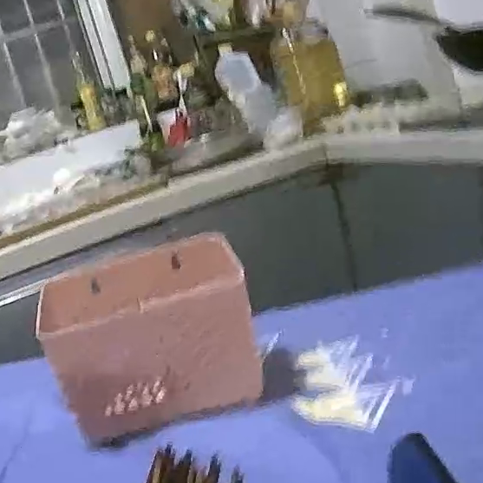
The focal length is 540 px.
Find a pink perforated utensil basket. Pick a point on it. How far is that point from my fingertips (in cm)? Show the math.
Where the fingertips would meet: at (187, 450), depth ~ 12.9 cm
Pink perforated utensil basket: at (146, 340), depth ~ 39.8 cm
Ahead = object depth - fingertip depth = 39.8 - 12.9 = 26.9 cm
Right of the fingertips ~ -2.8 cm
Down from the fingertips ~ -0.9 cm
Distance = sqrt(ahead**2 + right**2 + down**2) = sqrt(26.9**2 + (-2.8)**2 + (-0.9)**2) = 27.1 cm
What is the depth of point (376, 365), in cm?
42.5
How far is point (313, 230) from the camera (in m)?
1.066
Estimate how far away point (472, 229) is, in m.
0.755
